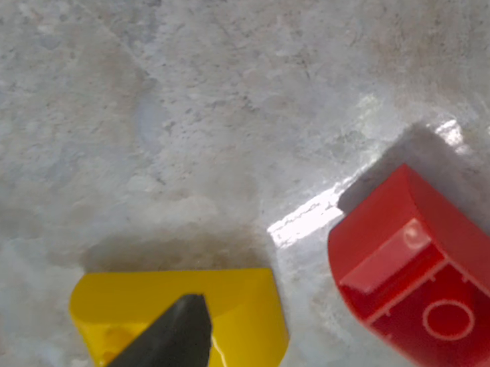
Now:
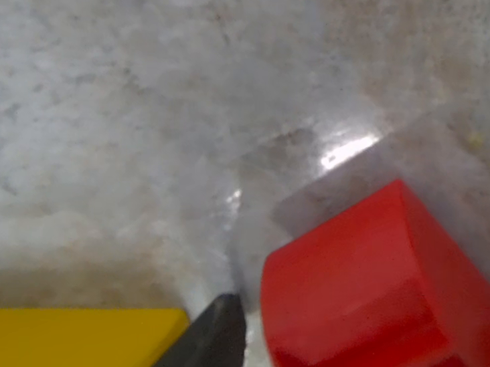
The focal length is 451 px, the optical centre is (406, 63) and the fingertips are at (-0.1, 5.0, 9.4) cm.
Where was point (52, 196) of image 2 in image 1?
[188, 184]
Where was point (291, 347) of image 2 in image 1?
[350, 280]
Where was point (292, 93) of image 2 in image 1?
[348, 108]
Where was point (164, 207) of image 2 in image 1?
[261, 190]
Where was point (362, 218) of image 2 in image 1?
[394, 188]
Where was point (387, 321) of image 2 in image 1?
[409, 252]
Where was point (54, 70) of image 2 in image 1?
[200, 99]
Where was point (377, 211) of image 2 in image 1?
[397, 180]
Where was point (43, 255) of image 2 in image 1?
[176, 229]
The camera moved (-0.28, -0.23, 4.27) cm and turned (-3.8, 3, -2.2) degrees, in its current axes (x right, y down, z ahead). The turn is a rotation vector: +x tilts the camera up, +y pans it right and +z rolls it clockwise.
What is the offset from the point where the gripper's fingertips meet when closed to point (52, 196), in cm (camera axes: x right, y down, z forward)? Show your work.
Same point in image 1: (188, 184)
Lens distortion: small
With the camera's turn undone = (188, 184) rotated by (3.8, -3, 2.2) degrees = (158, 146)
Disparity in x = 158 - 52 = 106 px
Pixels from centre = 158 - 406 = -248 px
Depth = (focal length * move right - pixels from centre * move ahead) / disparity = (451 * (-0.28) - (-248) * 4.27) / 106 = (-126.28 - (-1058.96)) / 106 = 932.68 / 106 = 8.8 cm
Right of the camera ≈ -6.9 cm
Down from the camera ≈ 2.4 cm
From the fingertips = (right, down, depth) - fingertips = (-6.9, 2.4, 8.8) - (-0.1, 5.0, 9.4) = (-6.8, -2.6, -0.6) cm
Would the fingertips close on that exact spot? no
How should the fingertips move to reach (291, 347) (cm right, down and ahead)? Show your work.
Same point in image 1: (350, 280)
Lens distortion: small
With the camera's turn undone = (350, 280) rotated by (3.8, -3, 2.2) degrees = (320, 243)
Disparity in y = 243 - 347 = -104 px
Pixels from centre = 243 - 63 = 180 px
Depth = (focal length * move down - pixels from centre * move ahead) / disparity = (451 * (-0.23) - 180 * 4.27) / (-104) = (-103.73 - 768.6) / (-104) = -872.33 / (-104) = 8.4 cm
Right of the camera ≈ -2.1 cm
Down from the camera ≈ 4.9 cm
From the fingertips = (right, down, depth) - fingertips = (-2.1, 4.9, 8.4) - (-0.1, 5.0, 9.4) = (-2.0, -0.1, -1.0) cm
Would the fingertips close on that exact spot? maybe
